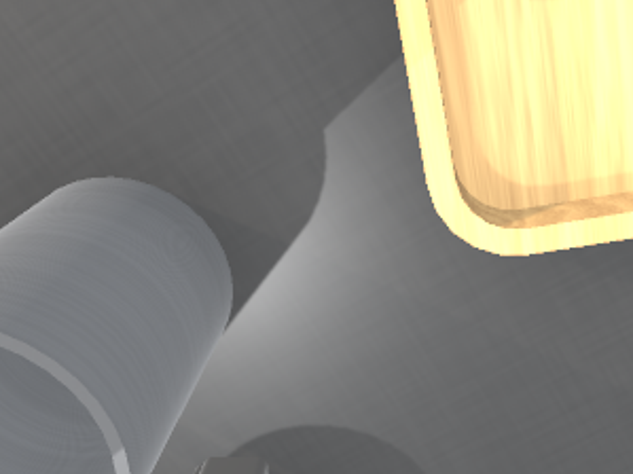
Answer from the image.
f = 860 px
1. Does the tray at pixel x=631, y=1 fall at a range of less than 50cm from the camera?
Yep
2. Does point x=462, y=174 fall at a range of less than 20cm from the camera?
Nope
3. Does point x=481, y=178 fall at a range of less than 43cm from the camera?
Yep
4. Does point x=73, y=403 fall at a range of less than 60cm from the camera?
Yep
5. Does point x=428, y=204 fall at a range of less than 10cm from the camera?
Nope
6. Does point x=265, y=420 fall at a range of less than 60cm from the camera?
Yep
